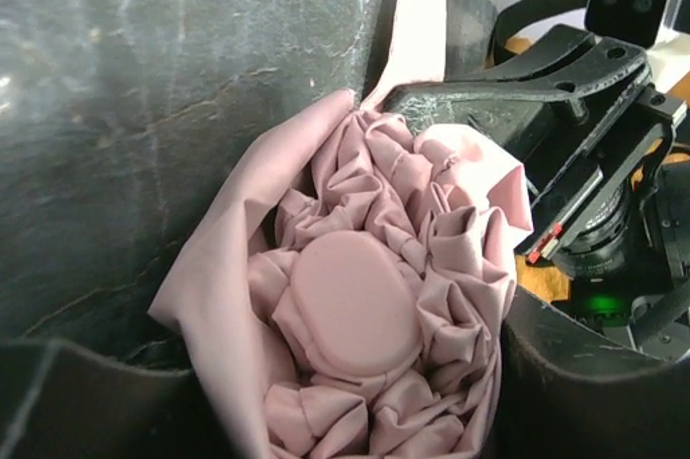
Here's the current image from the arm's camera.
(1) Teleop here, how wide is the oval pink end cap at column 352, row 294 so I can set the jaws?
Solution: 0.7 inches
(2) Longest visible extent of the oval pink end cap at column 352, row 294?
Solution: 1.0 inches
(3) Find the distance between the pink fabric at column 342, row 348 and the oval pink end cap at column 352, row 294.
Solution: 0.3 inches
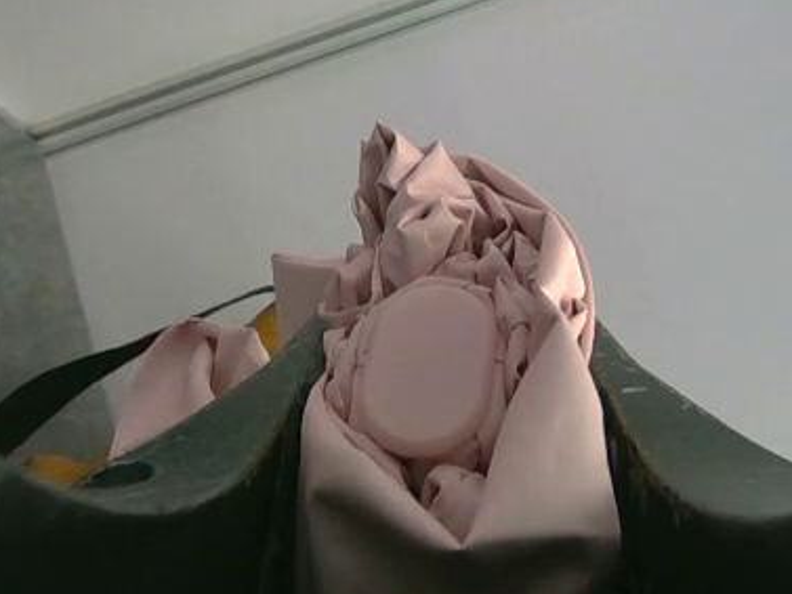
(4) Find the distance between the oval pink end cap at column 427, row 376 and the pink fabric at column 446, row 559.
Solution: 1.0 inches
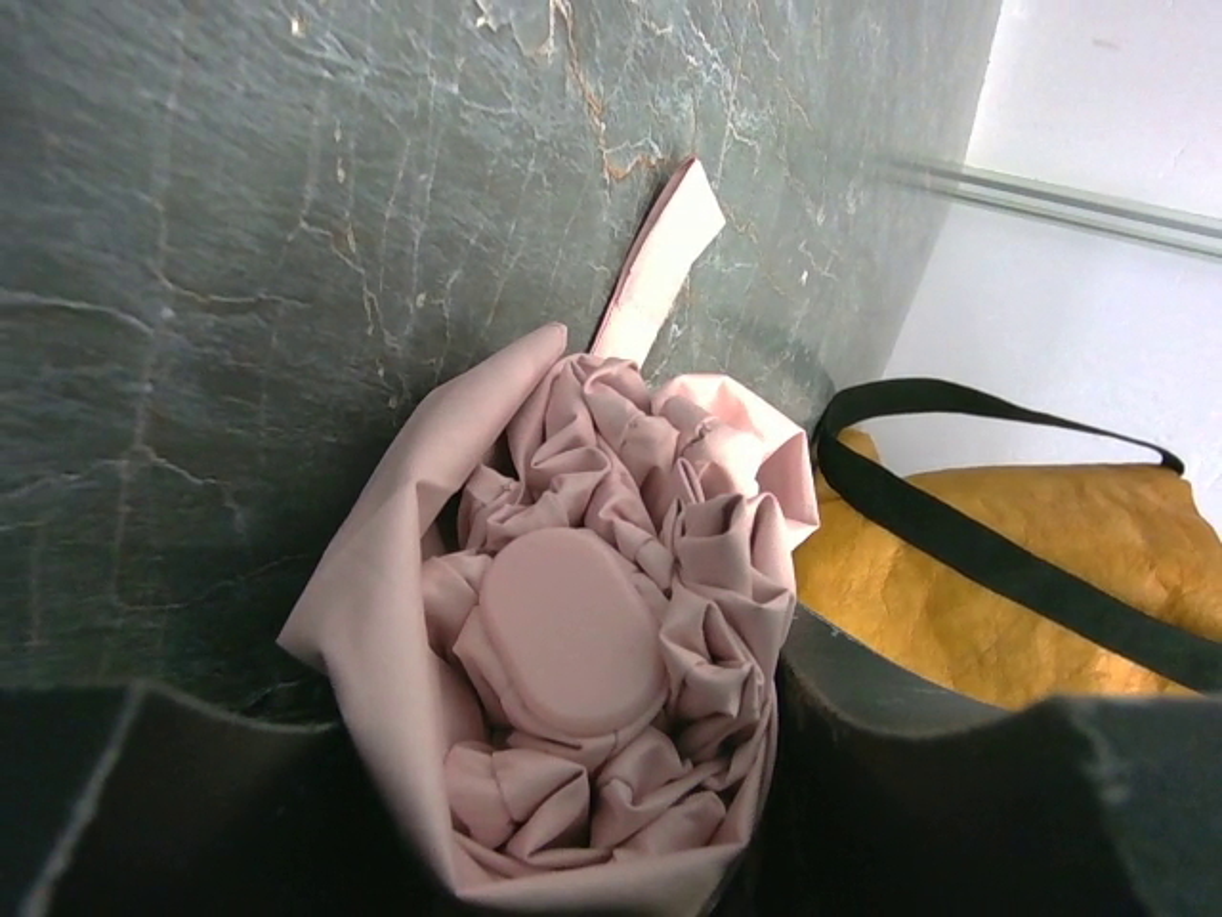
(5) Find the distance between the pink fabric at column 545, row 801 and the oval pink end cap at column 569, row 629.
Solution: 0.7 inches
